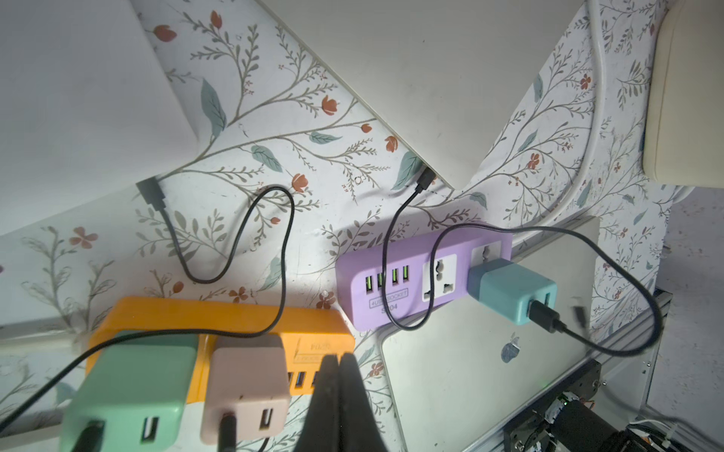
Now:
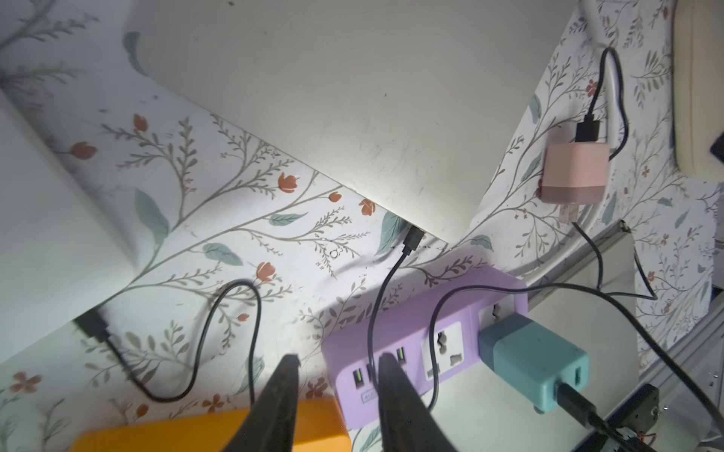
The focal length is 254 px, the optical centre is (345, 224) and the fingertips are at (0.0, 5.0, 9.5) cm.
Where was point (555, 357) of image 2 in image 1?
[531, 283]
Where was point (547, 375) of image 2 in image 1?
[524, 293]
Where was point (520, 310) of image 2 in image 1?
[505, 256]
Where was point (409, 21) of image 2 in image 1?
out of view
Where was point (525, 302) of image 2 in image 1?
[509, 251]
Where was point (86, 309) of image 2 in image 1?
[149, 175]
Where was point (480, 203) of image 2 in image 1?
[481, 162]
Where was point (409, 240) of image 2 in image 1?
[422, 179]
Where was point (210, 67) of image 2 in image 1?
out of view
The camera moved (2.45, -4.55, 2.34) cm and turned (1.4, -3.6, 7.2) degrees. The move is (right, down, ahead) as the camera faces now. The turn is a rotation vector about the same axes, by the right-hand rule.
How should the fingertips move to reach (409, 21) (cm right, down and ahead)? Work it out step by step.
Same point in image 1: out of view, so can't triangulate
Estimated depth ≈ 13.3 cm
Right of the camera ≈ 3.4 cm
Down from the camera ≈ -10.0 cm
Offset = (right, down, depth) - fingertips = (3.4, -10.0, 13.3) - (0.0, 5.0, 9.5) = (3.4, -15.0, 3.8) cm
Is that point where the fingertips would close? no
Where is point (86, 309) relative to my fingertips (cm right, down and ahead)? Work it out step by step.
Same point in image 1: (149, 175)
Lens distortion: small
With the camera's turn undone = (149, 175) rotated by (-1.4, 3.6, -7.2) degrees = (170, 206)
Shift in y = 206 - 309 = -103 px
Pixels from centre = 206 - 224 = -18 px
Depth = (focal length × move down - pixels from centre × move ahead) / shift = (254 × (-4.55) - (-18) × 2.34) / (-103) = (-1155.7 - (-42.12)) / (-103) = -1113.58 / (-103) = 10.8 cm
Right of the camera ≈ -11.1 cm
Down from the camera ≈ 3.4 cm
Offset = (right, down, depth) - fingertips = (-11.1, 3.4, 10.8) - (0.0, 5.0, 9.5) = (-11.1, -1.6, 1.3) cm
Is that point where the fingertips would close? no
